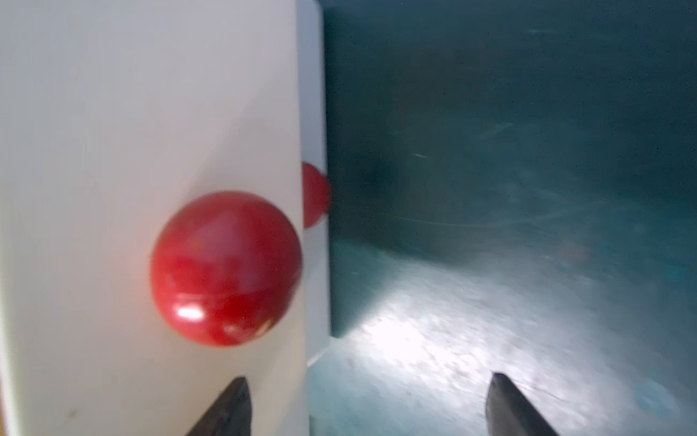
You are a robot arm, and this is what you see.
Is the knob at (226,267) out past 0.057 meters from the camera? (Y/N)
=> Y
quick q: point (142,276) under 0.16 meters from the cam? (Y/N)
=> Y
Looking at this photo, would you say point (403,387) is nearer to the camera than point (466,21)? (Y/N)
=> N
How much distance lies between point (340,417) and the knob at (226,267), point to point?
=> 0.170 meters
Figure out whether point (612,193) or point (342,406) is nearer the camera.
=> Point (612,193)
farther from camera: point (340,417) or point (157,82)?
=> Point (340,417)
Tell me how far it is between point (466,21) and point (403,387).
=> 0.170 meters
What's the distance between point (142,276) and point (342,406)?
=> 0.166 meters
